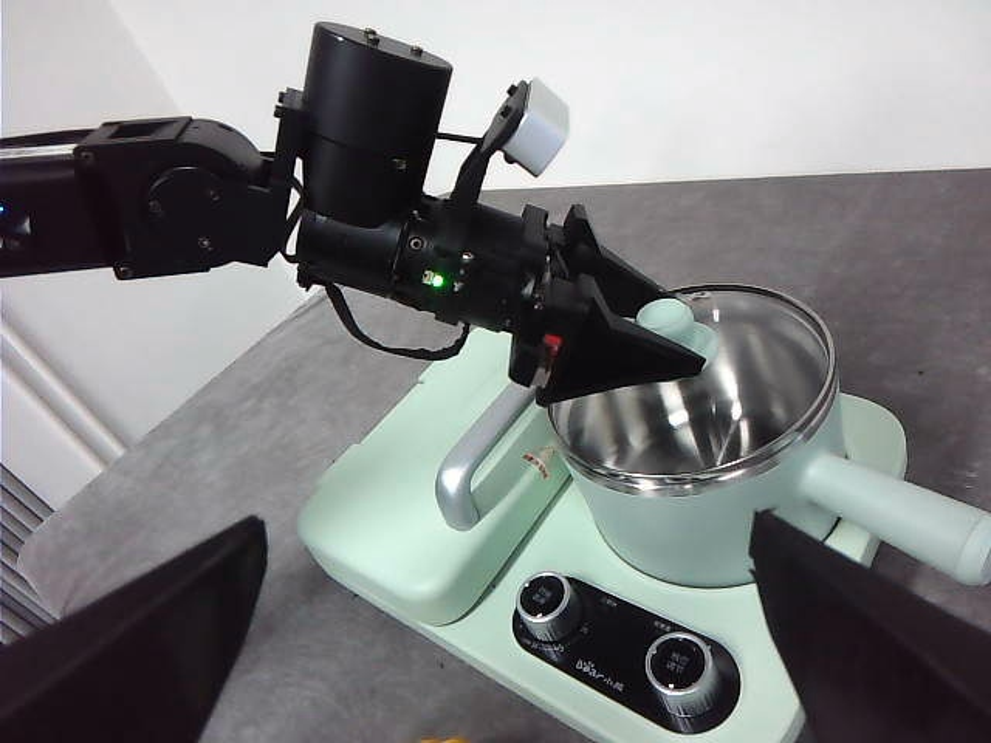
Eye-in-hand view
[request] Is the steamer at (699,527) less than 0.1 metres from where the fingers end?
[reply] no
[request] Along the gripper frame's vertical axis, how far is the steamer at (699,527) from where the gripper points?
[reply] down: 0.129 metres
